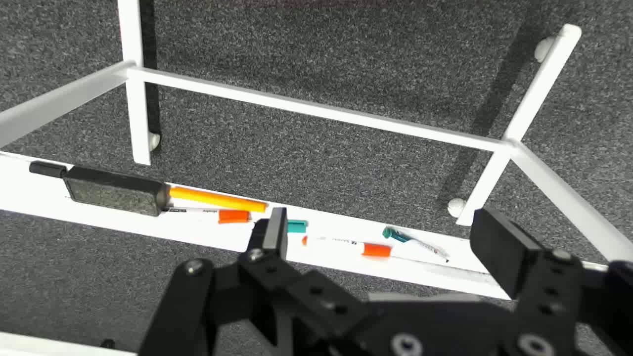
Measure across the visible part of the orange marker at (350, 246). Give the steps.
Actual span ≈ 13.9 cm
Edges: (302, 239), (390, 252)
Apparent span = √((390 − 302)² + (252 − 239)²) = 89 px
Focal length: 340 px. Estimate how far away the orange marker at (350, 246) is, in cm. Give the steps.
Distance = focal length × actual span ÷ apparent span = 340 × 13.9 ÷ 89 = 53.1 cm
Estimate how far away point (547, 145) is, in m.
1.271
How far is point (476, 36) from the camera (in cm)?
108.6
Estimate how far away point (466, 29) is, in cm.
107.9
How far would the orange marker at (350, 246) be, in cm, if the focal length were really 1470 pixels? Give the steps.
Distance = focal length × actual span ÷ apparent span = 1470 × 13.9 ÷ 89 = 229.6 cm
